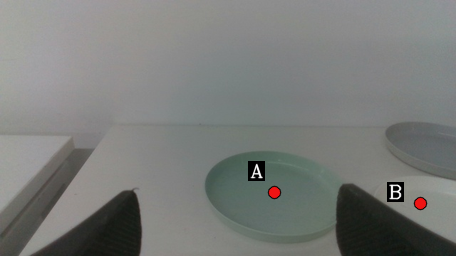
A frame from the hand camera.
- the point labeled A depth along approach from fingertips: 28 centimetres
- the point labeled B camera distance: 43 centimetres
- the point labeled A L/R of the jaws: right
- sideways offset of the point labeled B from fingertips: right 25 centimetres
